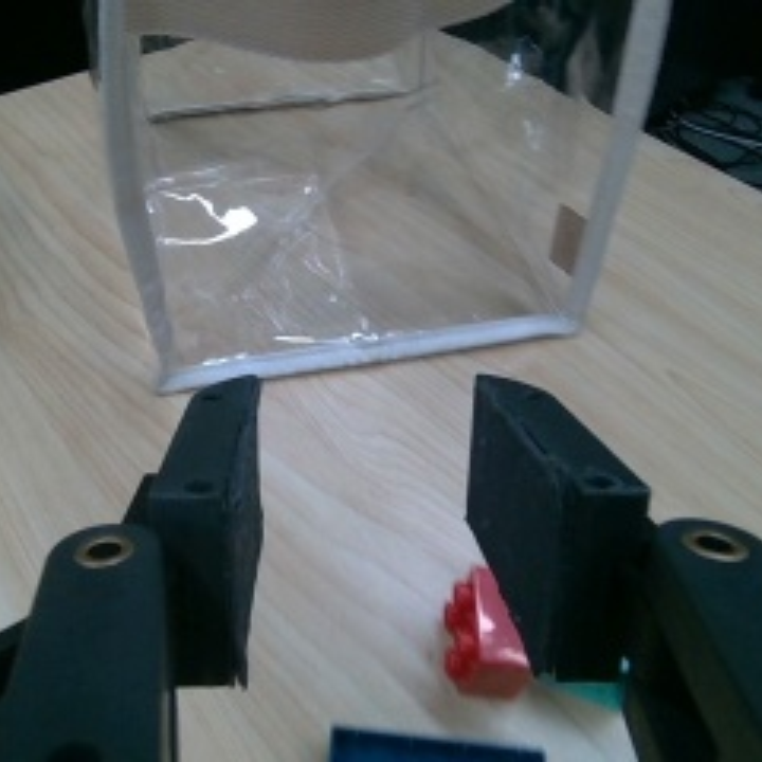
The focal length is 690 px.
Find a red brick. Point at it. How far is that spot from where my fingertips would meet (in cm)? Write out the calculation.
Where the fingertips would meet: at (361, 421), depth ≈ 11.2 cm
Red brick: at (487, 633), depth ≈ 20.7 cm
Ahead = object depth - fingertip depth = 20.7 - 11.2 = 9.5 cm
Right of the fingertips ≈ 4.5 cm
Down from the fingertips ≈ 6.9 cm
Distance = sqrt(ahead^2 + right^2 + down^2) = sqrt(9.5^2 + 4.5^2 + 6.9^2) = 12.6 cm
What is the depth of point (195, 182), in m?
0.411
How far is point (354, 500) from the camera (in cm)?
27.2
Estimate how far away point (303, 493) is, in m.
0.273
